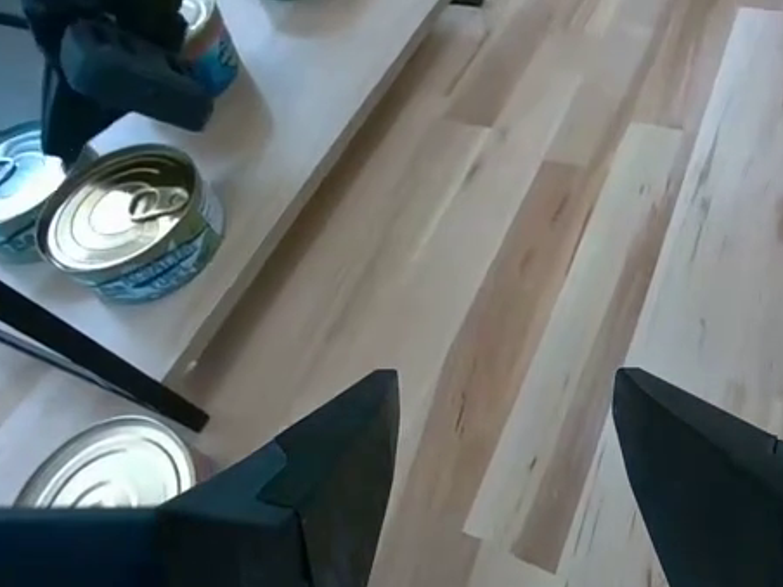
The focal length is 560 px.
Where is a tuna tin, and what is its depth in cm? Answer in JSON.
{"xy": [130, 232], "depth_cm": 27.5}
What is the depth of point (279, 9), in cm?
42.4
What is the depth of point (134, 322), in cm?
28.3
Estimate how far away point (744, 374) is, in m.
0.27
